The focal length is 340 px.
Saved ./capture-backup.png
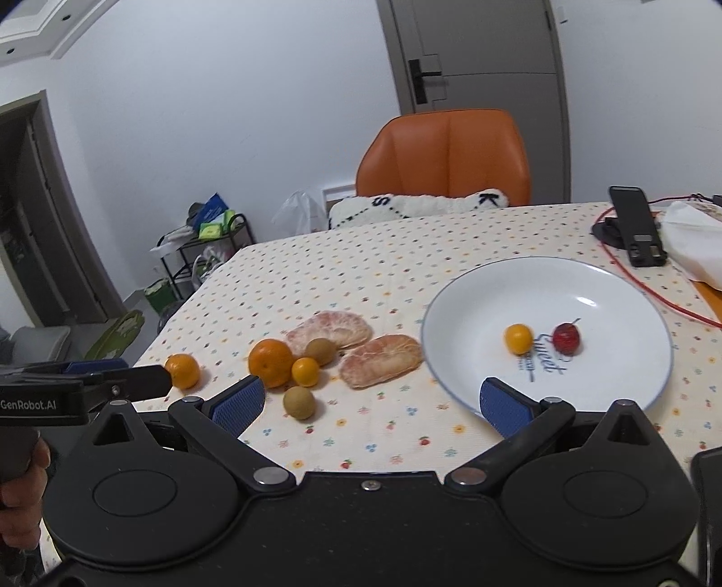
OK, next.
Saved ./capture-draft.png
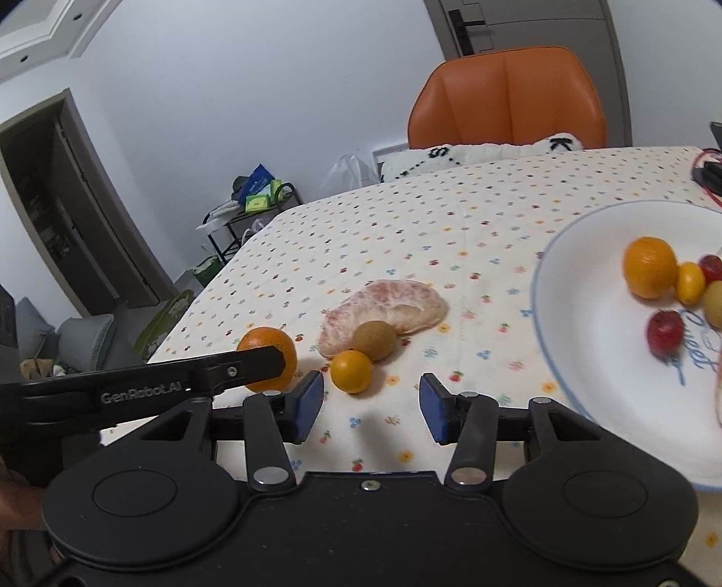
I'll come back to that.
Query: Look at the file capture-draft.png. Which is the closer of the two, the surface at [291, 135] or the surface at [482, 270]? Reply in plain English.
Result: It's the surface at [482, 270].
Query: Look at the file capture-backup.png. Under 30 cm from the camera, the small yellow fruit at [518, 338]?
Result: Yep
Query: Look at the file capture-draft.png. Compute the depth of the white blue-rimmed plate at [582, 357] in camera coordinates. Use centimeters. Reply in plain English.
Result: 14.1 cm, roughly.
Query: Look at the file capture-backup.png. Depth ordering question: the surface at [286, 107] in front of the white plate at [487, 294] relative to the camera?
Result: Nope
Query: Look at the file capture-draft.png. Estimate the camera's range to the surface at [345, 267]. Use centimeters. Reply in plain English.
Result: The depth is 31.7 cm.
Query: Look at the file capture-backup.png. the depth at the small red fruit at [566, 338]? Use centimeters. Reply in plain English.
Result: The depth is 23.5 cm.
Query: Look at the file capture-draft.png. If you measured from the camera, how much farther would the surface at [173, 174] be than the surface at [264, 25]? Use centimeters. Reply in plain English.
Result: It's 71.0 cm farther away.
